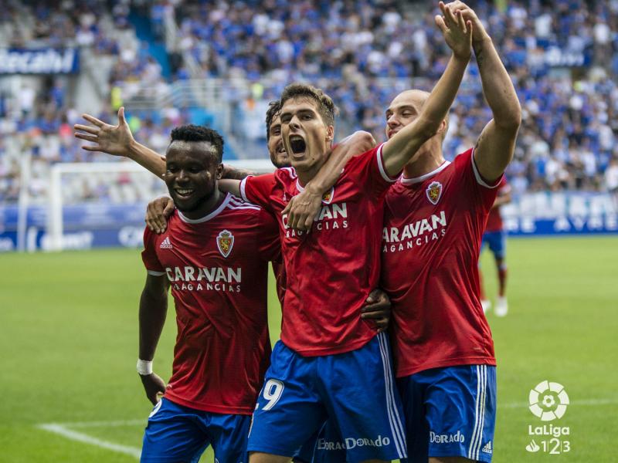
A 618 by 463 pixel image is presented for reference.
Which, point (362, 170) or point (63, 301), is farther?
point (63, 301)

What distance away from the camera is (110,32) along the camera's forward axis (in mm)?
78812

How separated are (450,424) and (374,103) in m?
65.4

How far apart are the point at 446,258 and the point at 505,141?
2.32ft

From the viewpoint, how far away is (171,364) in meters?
21.9

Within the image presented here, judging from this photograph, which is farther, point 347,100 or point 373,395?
point 347,100

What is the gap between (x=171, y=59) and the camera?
254 feet

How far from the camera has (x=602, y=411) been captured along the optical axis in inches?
665

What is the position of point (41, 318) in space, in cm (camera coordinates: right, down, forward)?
(-412, 134, 3050)

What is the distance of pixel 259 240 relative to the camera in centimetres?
1001

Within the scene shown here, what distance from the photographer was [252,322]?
9.84 metres

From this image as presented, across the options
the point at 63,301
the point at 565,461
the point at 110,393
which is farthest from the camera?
the point at 63,301

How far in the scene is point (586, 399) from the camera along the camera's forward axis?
704 inches

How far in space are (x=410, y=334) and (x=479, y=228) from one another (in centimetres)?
68

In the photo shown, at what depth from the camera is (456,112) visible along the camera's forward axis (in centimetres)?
7562

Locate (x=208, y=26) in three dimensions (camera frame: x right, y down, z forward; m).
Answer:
(-4.02, -8.17, 78.87)

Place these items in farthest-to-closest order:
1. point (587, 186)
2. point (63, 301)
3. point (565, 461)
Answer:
point (587, 186) → point (63, 301) → point (565, 461)

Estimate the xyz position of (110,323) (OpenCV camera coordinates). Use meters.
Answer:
(-2.92, 1.35, 29.05)

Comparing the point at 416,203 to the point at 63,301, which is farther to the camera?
the point at 63,301

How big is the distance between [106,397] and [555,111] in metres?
61.7

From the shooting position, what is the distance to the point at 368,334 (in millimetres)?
9062

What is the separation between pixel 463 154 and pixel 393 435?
1487mm

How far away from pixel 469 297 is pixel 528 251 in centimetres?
4547
